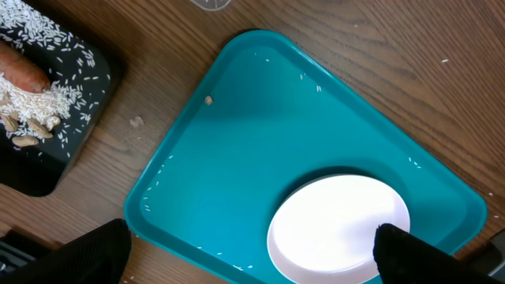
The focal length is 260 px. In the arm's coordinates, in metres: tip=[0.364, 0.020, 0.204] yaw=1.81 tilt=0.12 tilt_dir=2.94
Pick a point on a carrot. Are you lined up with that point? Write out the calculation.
Carrot: at (24, 73)
Where the gripper would land: (243, 109)
Gap right in the picture ≈ -0.214 m
Gap up in the picture ≈ 0.041 m
Picture right, in the arm's axes = (cos(yaw), sin(yaw)) = (cos(1.81), sin(1.81)) = (-0.237, 0.972)
Picture up, in the arm's axes = (-sin(yaw), cos(yaw)) = (-0.972, -0.237)
Move = gap right × picture right + gap up × picture up = -0.214 × (-0.237, 0.972) + 0.041 × (-0.972, -0.237) = (0.011, -0.218) m
New position = tip + move = (0.364, 0.020) + (0.011, -0.218) = (0.375, -0.198) m
Length of the move = √(0.011² + (-0.218)²) = 0.218 m
Lined up (within 0.02 m)? 0.218 ≥ 0.02, so no
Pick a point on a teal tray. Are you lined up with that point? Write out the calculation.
Teal tray: at (282, 132)
Where the gripper would land: (243, 109)
Gap right in the picture ≈ 0.046 m
Gap up in the picture ≈ -0.028 m
Picture right, in the arm's axes = (cos(yaw), sin(yaw)) = (cos(1.81), sin(1.81)) = (-0.237, 0.972)
Picture up, in the arm's axes = (-sin(yaw), cos(yaw)) = (-0.972, -0.237)
Move = gap right × picture right + gap up × picture up = 0.046 × (-0.237, 0.972) + (-0.028) × (-0.972, -0.237) = (0.016, 0.051) m
New position = tip + move = (0.364, 0.020) + (0.016, 0.051) = (0.380, 0.071) m
Length of the move = √(0.016² + 0.051²) = 0.053 m
Lined up (within 0.02 m)? 0.053 ≥ 0.02, so no
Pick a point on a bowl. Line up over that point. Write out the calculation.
Bowl: at (330, 215)
Where the gripper would land: (243, 109)
Gap right in the picture ≈ 0.116 m
Gap up in the picture ≈ -0.146 m
Picture right, in the arm's axes = (cos(yaw), sin(yaw)) = (cos(1.81), sin(1.81)) = (-0.237, 0.972)
Picture up, in the arm's axes = (-sin(yaw), cos(yaw)) = (-0.972, -0.237)
Move = gap right × picture right + gap up × picture up = 0.116 × (-0.237, 0.972) + (-0.146) × (-0.972, -0.237) = (0.114, 0.147) m
New position = tip + move = (0.364, 0.020) + (0.114, 0.147) = (0.478, 0.167) m
Length of the move = √(0.114² + 0.147²) = 0.186 m
Lined up to begin with (within 0.02 m)? 0.186 ≥ 0.02, so no
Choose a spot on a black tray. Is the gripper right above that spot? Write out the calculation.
Black tray: at (35, 166)
Where the gripper would land: (243, 109)
Gap right in the picture ≈ -0.249 m
Gap up in the picture ≈ -0.068 m
Picture right, in the arm's axes = (cos(yaw), sin(yaw)) = (cos(1.81), sin(1.81)) = (-0.237, 0.972)
Picture up, in the arm's axes = (-sin(yaw), cos(yaw)) = (-0.972, -0.237)
Move = gap right × picture right + gap up × picture up = -0.249 × (-0.237, 0.972) + (-0.068) × (-0.972, -0.237) = (0.125, -0.226) m
New position = tip + move = (0.364, 0.020) + (0.125, -0.226) = (0.489, -0.206) m
Length of the move = √(0.125² + (-0.226)²) = 0.258 m
Lined up (within 0.02 m)? 0.258 ≥ 0.02, so no
